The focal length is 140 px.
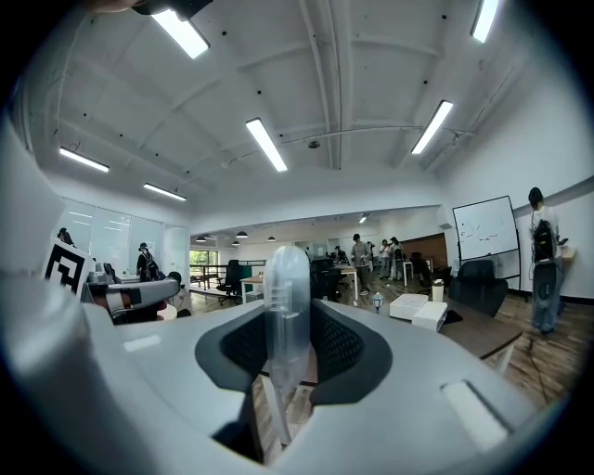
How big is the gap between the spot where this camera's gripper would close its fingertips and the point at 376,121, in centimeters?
320.2

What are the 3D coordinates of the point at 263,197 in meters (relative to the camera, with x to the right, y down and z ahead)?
(-1.000, -1.056, 3.902)

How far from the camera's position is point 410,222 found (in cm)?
439.9

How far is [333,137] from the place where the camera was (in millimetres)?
2504

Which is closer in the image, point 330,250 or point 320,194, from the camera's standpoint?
point 320,194

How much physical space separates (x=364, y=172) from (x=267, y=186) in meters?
2.69

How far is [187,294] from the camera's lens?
374.1 cm

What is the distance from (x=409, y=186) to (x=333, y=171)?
2.04m

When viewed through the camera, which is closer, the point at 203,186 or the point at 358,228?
the point at 203,186

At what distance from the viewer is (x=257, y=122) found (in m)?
1.42

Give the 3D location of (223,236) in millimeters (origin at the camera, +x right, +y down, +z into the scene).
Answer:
(-3296, 115, 5743)

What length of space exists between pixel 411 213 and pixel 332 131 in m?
4.29

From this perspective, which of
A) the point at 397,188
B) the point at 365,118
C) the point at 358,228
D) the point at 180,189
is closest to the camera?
the point at 365,118

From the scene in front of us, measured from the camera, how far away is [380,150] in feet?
9.13

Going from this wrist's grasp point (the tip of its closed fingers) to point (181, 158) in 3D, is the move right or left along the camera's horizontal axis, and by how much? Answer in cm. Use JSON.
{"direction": "left", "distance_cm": 299.2}

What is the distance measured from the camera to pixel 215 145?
8.708 feet

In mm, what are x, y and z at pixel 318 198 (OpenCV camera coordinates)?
(542, -911, 3487)

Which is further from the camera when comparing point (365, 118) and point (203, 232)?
point (203, 232)

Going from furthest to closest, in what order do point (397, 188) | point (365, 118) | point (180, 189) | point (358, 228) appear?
point (358, 228) → point (180, 189) → point (397, 188) → point (365, 118)

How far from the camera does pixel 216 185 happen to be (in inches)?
171.86

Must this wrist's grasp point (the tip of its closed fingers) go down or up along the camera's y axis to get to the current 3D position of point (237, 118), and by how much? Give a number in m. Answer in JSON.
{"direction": "up", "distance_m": 2.217}

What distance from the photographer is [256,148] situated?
2.95 m

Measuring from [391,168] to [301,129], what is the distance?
2.52 m

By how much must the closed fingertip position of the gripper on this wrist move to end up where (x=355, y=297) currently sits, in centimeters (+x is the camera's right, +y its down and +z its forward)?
(148.2, 159.3, 315.0)

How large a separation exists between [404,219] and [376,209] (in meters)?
2.92

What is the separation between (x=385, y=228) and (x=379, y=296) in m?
6.01

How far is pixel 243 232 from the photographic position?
227.24 inches
